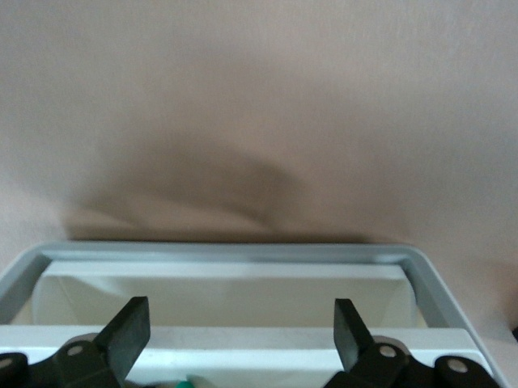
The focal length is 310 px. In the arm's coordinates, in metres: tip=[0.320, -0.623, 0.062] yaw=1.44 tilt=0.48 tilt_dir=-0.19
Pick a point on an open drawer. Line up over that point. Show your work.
Open drawer: at (235, 251)
Spot straight below the gripper: (241, 315)
Error right in the picture ≈ -0.010 m
Error up in the picture ≈ -0.009 m (measured in the arm's xy plane; from this camera angle, the point appears above the landing spot)
Picture right, in the arm's axes = (cos(yaw), sin(yaw)) = (cos(1.44), sin(1.44)) = (0.130, 0.991)
Picture up, in the arm's axes = (-sin(yaw), cos(yaw)) = (-0.991, 0.130)
Move = error right × picture right + error up × picture up = -0.010 × (0.130, 0.991) + (-0.009) × (-0.991, 0.130) = (0.008, -0.011) m
New position = tip + move = (0.320, -0.623) + (0.008, -0.011) = (0.328, -0.634) m
Length of the move = √(0.008² + (-0.011)²) = 0.014 m
Lined up before the move (within 0.02 m)? 0.014 < 0.02, so yes
